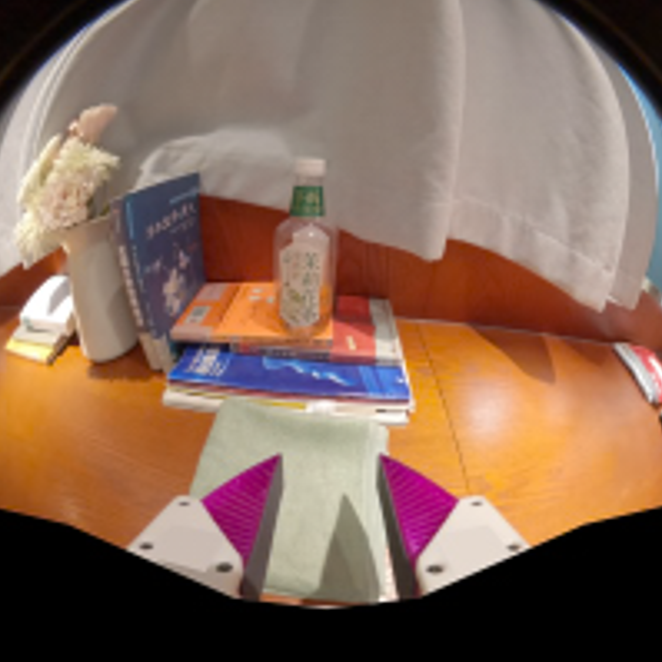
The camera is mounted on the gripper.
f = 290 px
<question>Tell me how far into the scene point (533, 427) sits, measured from the camera.</question>
<answer>roughly 31.0 centimeters</answer>
<question>How much distance separates the camera from point (88, 350)?</question>
<answer>roughly 33.4 centimeters</answer>
<question>How far apart are point (88, 350) and point (344, 547) in real space, point to point?</question>
<answer>roughly 44.5 centimeters</answer>
<question>Order point (344, 547) and point (464, 297) by distance to the camera: which is closest?</question>
<answer>point (344, 547)</answer>
